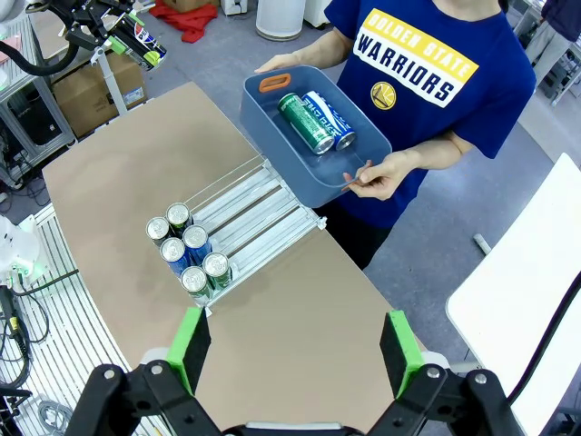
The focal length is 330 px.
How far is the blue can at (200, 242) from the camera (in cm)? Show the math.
True span ≈ 4.9 cm
Opposite edges: (186, 248), (208, 240)
Span in the image = √((208 − 186)² + (248 − 240)²) = 23 px
Depth = focal length × true span / span in the image = 330 × 4.9 / 23 = 70.3 cm
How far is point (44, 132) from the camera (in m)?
1.821
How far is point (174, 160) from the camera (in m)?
0.942
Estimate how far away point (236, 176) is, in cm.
91.2
